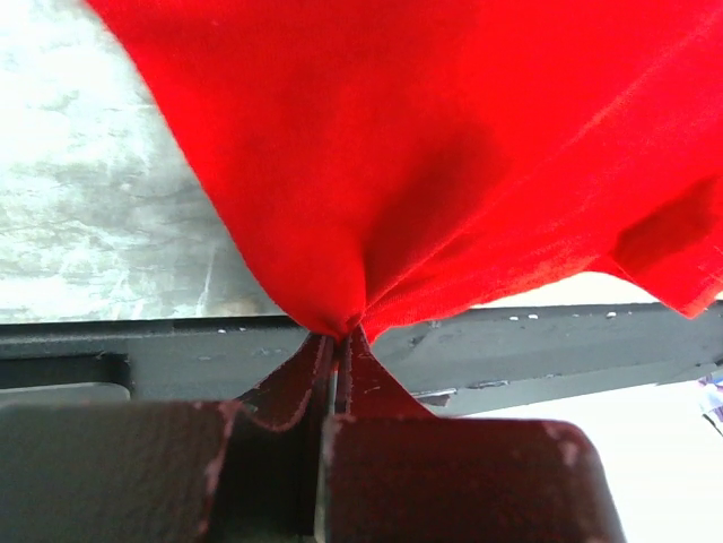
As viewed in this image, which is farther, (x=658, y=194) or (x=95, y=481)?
(x=658, y=194)

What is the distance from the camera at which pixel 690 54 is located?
9.6cm

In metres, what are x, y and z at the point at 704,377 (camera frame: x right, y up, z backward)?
(0.318, -0.095, -0.403)

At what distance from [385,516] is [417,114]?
81 millimetres

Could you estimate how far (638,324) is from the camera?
0.238m

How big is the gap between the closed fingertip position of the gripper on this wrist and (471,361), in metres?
0.092

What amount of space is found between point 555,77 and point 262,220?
0.232ft

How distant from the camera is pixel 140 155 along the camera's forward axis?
85 millimetres

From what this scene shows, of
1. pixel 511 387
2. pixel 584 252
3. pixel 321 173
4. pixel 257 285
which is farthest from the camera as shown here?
pixel 511 387

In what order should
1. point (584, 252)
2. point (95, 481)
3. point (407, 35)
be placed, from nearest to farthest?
point (95, 481) < point (407, 35) < point (584, 252)

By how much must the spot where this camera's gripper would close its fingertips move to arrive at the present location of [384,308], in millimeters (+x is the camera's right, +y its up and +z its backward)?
(14, 7, 8)

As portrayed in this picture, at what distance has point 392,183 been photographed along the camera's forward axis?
0.348ft

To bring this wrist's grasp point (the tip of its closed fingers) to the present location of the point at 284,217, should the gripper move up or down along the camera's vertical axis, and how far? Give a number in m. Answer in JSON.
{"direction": "up", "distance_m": 0.031}

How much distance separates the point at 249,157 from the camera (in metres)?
0.091

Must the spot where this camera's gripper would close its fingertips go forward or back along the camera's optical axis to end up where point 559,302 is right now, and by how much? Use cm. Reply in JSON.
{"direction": "forward", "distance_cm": 4.3}

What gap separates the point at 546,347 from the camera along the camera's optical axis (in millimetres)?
229

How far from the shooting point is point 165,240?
105mm

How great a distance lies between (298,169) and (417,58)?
0.033 metres

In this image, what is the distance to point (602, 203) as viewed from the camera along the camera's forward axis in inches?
5.22

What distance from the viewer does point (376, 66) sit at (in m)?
0.082

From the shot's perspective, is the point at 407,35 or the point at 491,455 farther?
the point at 407,35

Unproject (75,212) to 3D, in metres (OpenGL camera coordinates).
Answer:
(-0.060, 0.013, -0.092)

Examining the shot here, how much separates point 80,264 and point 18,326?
0.033 m

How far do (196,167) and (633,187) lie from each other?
121 mm

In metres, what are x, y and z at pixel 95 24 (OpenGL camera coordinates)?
(-0.040, 0.037, -0.065)

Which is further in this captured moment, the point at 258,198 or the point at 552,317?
the point at 552,317

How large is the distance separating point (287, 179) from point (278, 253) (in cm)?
2.3
